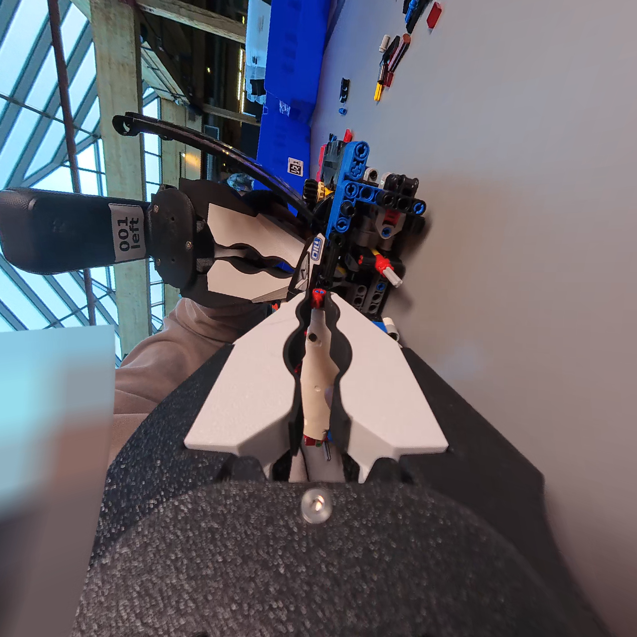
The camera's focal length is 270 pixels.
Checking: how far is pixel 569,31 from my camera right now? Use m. 0.080
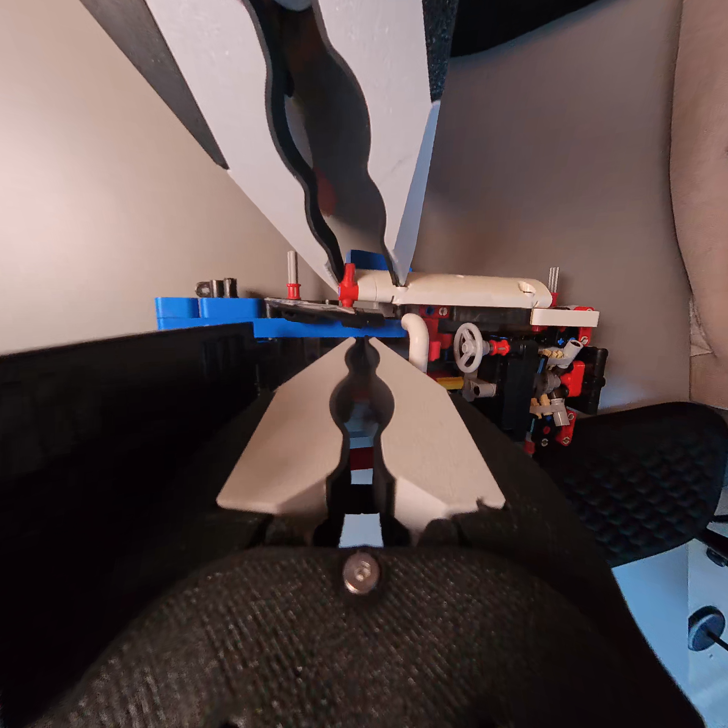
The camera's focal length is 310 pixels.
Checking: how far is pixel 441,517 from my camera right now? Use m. 0.064
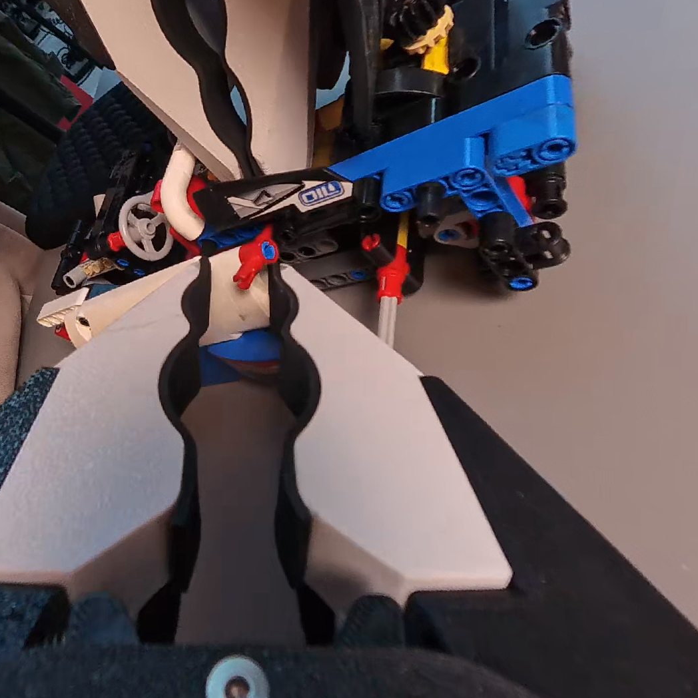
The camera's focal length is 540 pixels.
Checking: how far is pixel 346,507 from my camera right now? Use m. 0.074
